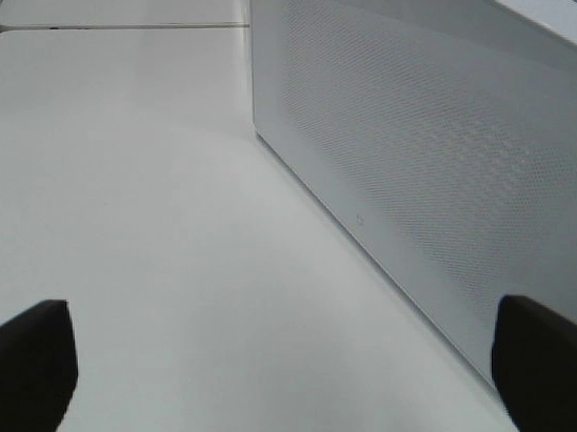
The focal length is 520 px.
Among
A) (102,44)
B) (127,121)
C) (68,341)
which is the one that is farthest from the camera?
(102,44)

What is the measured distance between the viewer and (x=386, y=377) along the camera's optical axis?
1.227ft

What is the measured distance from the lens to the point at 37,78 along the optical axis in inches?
23.28

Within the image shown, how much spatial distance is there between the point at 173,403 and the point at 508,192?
0.830 feet

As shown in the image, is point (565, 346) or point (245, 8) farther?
point (245, 8)

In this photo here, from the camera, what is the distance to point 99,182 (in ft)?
1.608

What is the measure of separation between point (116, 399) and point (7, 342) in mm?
290

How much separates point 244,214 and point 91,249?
0.133m

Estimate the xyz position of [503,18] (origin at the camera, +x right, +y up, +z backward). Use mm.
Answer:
(97, 89, -234)

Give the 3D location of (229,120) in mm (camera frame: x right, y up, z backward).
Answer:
(-64, 103, -553)

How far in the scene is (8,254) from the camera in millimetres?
434

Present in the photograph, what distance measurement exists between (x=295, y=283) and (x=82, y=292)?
168mm

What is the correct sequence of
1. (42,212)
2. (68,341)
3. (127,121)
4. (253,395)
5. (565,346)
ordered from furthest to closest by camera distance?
(127,121)
(42,212)
(253,395)
(68,341)
(565,346)

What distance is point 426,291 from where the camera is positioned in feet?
1.268

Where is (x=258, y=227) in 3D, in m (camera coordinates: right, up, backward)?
(-0.027, -0.010, -0.459)

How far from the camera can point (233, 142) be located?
1.742ft

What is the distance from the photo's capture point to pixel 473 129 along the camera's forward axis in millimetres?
278

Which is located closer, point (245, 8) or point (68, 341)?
point (68, 341)

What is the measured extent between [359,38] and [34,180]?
1.103ft

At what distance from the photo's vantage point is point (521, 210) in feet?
0.897

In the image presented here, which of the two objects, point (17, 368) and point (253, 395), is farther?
point (253, 395)

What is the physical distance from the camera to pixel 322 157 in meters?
0.434

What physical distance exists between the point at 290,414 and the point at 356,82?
22.9 centimetres
